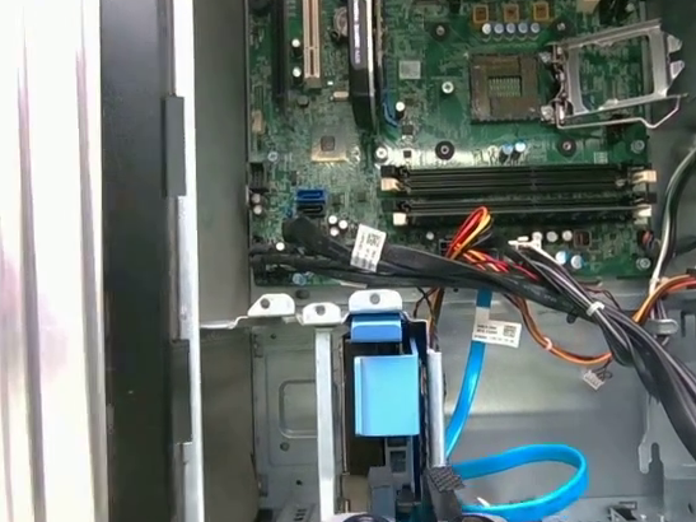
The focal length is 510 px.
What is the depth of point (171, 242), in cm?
15.4
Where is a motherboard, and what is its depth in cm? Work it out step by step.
Pixel: (401, 101)
Opposite edges: (248, 131), (645, 131)
Apparent span = 645 - 248 = 397 px
Real span ~ 24.1 cm
Distance = focal length * real span / apparent span = 510 * 24.1 / 397 = 31.0 cm
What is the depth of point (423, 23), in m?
0.311
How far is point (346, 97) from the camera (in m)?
0.306
